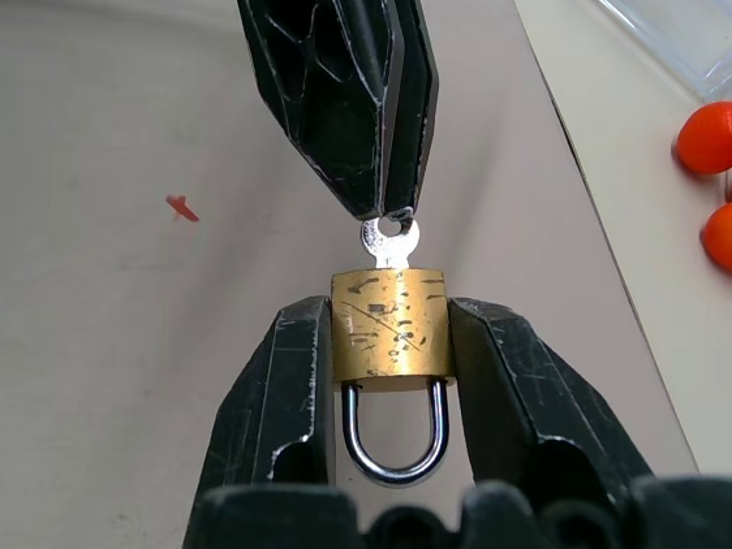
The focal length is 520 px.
> The surface at (731, 445) — depth? Measure in cm. Just the number.
23.7
> Say whether the surface at (680, 87) sits closer to the lens than the key at (390, 242) does.
no
> The key at (390, 242) is how far from the surface at (731, 445)? Measure in cm. Just the number.
22.4
> I'm trying to figure out if the surface at (103, 44) or the brass padlock at (390, 328) is closer to the camera. Which?
brass padlock at (390, 328)
